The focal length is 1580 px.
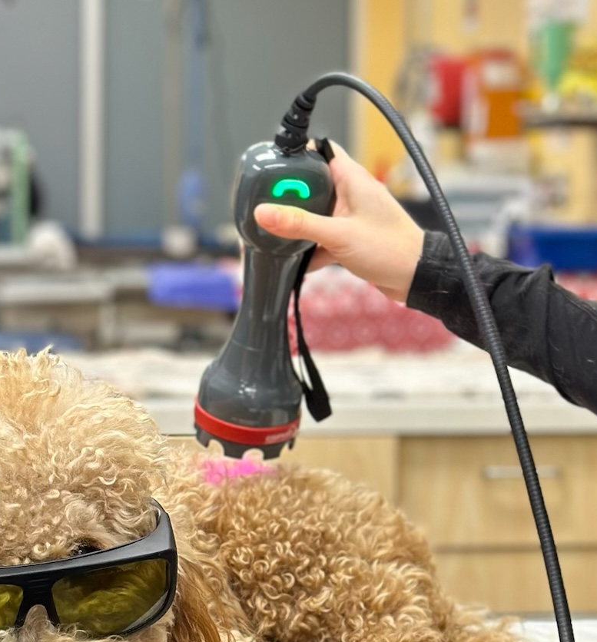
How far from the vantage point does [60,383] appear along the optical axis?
3.53 feet

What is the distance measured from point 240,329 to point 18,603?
387 millimetres

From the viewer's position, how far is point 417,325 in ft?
11.6

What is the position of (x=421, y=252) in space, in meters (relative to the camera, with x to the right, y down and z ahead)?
(0.10, -0.06, 1.31)

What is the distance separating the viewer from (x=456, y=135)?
7344 millimetres

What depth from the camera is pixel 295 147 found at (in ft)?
4.22

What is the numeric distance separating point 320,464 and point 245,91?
684 cm

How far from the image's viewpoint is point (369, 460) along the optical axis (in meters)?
2.92

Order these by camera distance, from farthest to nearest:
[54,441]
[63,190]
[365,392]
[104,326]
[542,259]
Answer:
1. [63,190]
2. [104,326]
3. [542,259]
4. [365,392]
5. [54,441]

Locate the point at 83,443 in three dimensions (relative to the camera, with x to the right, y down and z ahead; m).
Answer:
(-0.13, 0.08, 1.03)

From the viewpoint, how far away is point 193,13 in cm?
897

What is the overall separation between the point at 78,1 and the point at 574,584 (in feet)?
23.0

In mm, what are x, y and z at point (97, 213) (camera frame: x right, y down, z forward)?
(-1181, -636, 9424)

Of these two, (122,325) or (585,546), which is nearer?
(585,546)

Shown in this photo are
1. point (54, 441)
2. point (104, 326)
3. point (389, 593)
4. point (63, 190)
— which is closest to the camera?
point (54, 441)

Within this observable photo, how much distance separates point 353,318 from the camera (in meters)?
3.54

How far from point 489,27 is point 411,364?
13.9 ft

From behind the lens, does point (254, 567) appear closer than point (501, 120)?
Yes

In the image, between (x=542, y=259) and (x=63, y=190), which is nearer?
(x=542, y=259)

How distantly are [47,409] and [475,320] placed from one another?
1.33ft

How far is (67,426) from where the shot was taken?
40.6 inches

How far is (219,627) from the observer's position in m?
1.10

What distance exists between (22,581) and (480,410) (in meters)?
2.01
